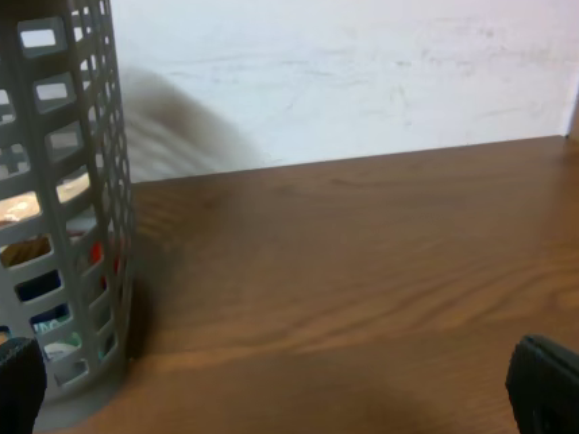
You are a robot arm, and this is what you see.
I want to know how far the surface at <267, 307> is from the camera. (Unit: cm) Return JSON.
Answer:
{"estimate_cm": 37.6}
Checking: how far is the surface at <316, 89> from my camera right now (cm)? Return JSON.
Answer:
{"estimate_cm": 59.6}
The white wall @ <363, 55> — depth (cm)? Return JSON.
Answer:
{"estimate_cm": 58.4}
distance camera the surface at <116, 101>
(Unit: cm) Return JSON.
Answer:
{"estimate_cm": 32.0}
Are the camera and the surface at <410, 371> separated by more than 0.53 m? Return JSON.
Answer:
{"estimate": false}
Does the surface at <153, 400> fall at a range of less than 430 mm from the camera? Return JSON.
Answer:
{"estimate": true}
